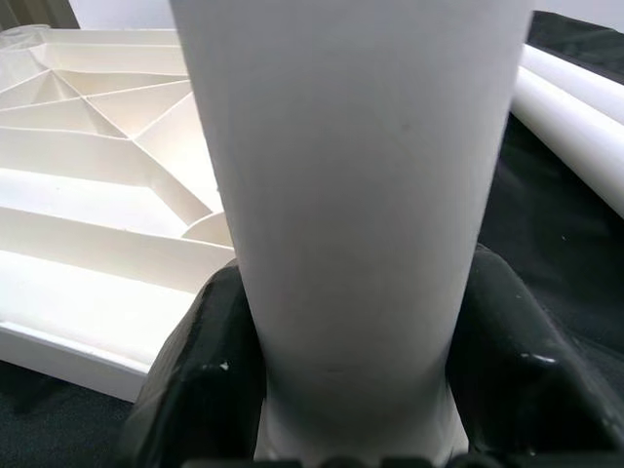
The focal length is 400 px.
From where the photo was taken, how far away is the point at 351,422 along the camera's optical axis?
0.066m

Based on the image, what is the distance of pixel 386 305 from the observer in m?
0.053

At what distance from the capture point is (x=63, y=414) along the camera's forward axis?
133 millimetres

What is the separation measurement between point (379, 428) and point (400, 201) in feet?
0.136

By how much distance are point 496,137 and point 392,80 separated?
1.6cm

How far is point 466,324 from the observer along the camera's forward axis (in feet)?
0.198

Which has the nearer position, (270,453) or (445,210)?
(445,210)

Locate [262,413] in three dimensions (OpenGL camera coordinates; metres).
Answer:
(-0.009, -0.034, -0.073)

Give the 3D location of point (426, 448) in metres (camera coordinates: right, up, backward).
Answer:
(0.021, -0.040, -0.071)

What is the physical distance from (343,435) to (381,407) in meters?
0.011

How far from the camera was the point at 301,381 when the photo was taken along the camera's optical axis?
64mm

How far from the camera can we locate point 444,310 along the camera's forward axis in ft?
0.189

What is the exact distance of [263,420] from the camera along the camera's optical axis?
0.244 ft

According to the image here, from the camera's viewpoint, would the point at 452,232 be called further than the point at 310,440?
No

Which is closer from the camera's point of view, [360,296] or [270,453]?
[360,296]

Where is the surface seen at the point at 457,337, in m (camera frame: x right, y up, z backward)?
(0.023, -0.017, -0.063)

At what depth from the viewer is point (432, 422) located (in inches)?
2.71

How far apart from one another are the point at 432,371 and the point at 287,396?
0.082 ft

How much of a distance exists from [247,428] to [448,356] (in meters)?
0.034

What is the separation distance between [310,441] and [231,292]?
0.032m

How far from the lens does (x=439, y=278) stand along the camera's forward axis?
2.12 inches
